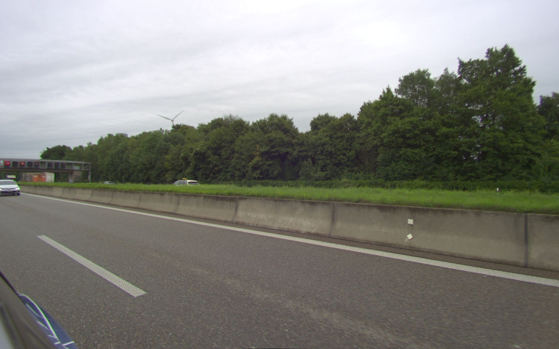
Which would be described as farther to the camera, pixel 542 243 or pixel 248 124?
pixel 248 124

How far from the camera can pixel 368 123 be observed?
40.3m

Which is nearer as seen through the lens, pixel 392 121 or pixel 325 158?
pixel 392 121

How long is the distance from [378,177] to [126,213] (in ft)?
108

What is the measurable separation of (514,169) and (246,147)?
38133 millimetres

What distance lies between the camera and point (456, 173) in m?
31.4

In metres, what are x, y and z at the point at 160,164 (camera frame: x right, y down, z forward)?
(-29.45, -2.24, 74.70)

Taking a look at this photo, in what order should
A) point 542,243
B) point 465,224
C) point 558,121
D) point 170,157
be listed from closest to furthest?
point 542,243 < point 465,224 < point 558,121 < point 170,157

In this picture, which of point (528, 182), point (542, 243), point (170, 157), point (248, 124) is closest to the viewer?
point (542, 243)

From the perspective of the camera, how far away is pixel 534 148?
28418 mm

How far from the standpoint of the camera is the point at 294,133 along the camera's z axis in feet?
185

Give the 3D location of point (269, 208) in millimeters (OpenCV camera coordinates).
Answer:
(-174, 983, 8280)

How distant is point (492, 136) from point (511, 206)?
29599 millimetres

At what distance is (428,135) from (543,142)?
36.3 ft

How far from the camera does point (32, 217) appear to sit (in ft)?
37.9

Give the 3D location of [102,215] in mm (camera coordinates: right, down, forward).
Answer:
(-7130, 1675, 12010)

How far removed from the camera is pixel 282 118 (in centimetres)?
5855

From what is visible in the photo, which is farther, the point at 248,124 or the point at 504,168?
the point at 248,124

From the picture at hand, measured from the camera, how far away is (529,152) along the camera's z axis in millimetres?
27851

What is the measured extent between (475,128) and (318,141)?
19478 millimetres

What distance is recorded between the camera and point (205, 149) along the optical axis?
6149cm

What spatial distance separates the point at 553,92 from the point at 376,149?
1093 inches

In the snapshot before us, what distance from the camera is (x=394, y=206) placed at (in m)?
5.97
